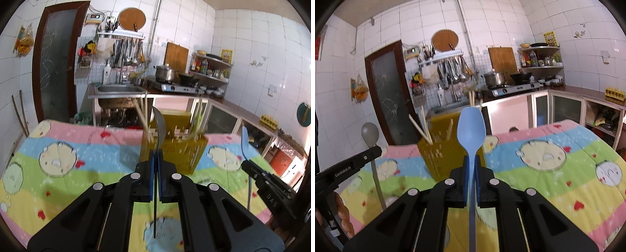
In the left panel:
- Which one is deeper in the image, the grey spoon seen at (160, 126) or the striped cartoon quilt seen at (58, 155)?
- The more distant is the striped cartoon quilt.
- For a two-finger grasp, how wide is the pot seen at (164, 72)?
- My estimate is 23.1 centimeters.
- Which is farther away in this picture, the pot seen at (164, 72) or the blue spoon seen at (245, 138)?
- The pot is deeper.
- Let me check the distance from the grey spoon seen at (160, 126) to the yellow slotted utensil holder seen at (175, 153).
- Looks like 14.6 centimeters.
